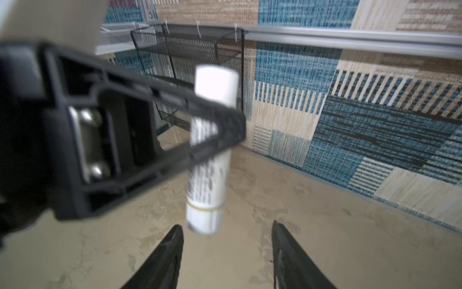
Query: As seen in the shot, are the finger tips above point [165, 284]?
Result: Yes.
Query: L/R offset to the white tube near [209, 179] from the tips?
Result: Left: 10 millimetres.
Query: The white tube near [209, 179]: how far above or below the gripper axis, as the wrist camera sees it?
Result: Up: 29 millimetres.
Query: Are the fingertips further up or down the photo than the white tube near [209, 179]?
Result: Down.
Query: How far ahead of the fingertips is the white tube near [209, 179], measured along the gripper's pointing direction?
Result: 11 millimetres.
